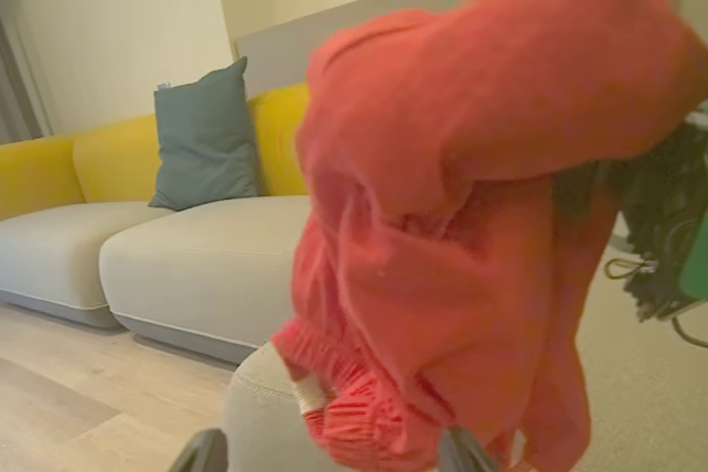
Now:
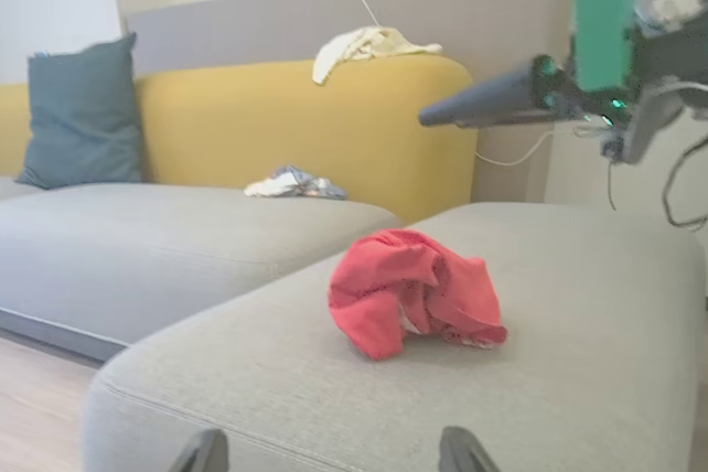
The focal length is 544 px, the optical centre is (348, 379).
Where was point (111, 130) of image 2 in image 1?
[229, 150]
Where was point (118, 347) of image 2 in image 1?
[246, 348]
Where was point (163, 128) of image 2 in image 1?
[274, 143]
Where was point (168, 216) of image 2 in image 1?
[283, 226]
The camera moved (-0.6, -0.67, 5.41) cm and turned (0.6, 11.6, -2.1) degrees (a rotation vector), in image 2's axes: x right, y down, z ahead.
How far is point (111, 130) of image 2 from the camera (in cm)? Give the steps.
Match in image 1: (229, 150)
Lens distortion: small
Corrected for the turn = (229, 150) rotated by (-0.6, -11.6, 2.1) degrees = (117, 135)
Parallax in x = 117 - 111 = 6 px, too small to triangulate
Depth by eye ≈ 162.1 cm
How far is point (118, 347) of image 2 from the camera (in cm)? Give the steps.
Match in image 1: (246, 348)
Lens distortion: small
Corrected for the turn = (246, 348) rotated by (-0.6, -11.6, 2.1) degrees = (127, 346)
Parallax in x = 127 - 118 = 9 px, too small to triangulate
Depth by eye ≈ 121.2 cm
